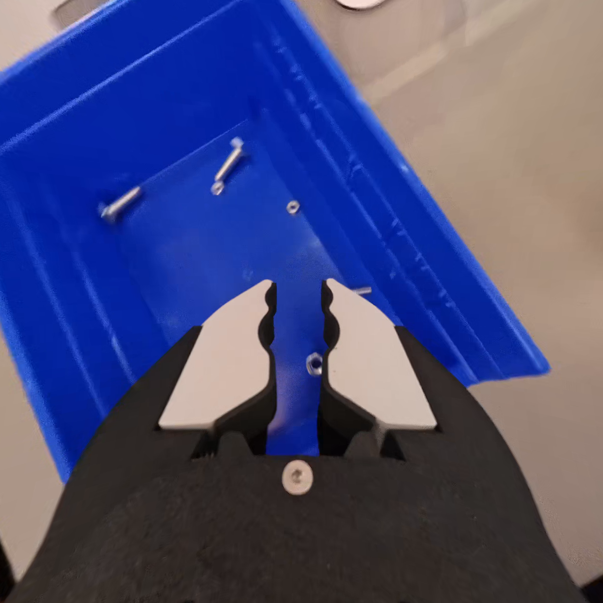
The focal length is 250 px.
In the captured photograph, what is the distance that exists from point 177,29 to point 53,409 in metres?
0.237

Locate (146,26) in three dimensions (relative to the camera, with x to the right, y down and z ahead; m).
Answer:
(-0.095, -0.169, 0.155)

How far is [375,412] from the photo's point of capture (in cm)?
6.4

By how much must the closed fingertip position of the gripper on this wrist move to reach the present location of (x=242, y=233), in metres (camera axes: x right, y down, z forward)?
(-0.052, -0.052, 0.085)

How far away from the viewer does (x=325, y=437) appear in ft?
0.646

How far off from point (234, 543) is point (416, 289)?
0.499 ft

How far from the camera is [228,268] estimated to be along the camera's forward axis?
0.742ft

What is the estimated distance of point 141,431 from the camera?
60 millimetres

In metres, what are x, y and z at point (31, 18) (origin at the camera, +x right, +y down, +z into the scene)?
(-0.295, -0.310, 0.277)

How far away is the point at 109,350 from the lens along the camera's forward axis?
0.170m

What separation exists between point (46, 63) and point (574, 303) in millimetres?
394

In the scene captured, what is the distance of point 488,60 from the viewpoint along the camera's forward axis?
226mm

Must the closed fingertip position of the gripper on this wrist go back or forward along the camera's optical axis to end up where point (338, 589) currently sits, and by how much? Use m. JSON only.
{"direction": "back", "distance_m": 0.106}

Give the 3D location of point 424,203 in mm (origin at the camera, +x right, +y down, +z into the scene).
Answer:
(58, -46, 118)

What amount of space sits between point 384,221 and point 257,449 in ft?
0.631

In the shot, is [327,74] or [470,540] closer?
[470,540]

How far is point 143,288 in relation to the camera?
23.1cm

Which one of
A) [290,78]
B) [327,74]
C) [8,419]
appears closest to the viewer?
[327,74]

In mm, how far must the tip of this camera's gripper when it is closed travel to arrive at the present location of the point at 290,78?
140

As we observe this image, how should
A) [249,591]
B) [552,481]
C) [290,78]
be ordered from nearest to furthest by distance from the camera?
[249,591], [290,78], [552,481]

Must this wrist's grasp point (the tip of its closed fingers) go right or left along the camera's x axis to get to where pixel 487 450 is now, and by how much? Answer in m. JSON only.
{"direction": "right", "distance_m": 0.043}

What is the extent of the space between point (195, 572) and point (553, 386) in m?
0.265

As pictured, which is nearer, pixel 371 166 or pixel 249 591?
pixel 249 591

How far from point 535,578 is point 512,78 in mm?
336

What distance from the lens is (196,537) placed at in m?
0.042

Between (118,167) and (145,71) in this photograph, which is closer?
(145,71)

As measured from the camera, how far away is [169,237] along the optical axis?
23.4 centimetres
